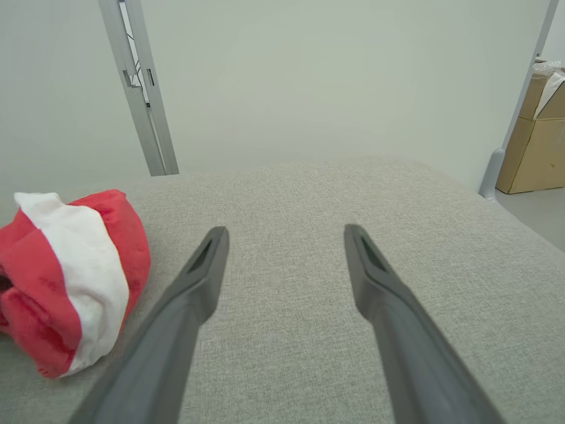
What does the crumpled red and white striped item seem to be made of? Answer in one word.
Fabric
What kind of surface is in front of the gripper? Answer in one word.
Table
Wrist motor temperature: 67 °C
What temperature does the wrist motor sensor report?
The wrist motor sensor reports 67 °C.
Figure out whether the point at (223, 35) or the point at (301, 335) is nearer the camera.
The point at (301, 335)
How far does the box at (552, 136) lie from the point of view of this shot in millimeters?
1051 mm
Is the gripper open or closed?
It is open
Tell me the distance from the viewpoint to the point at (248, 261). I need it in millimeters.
277 mm
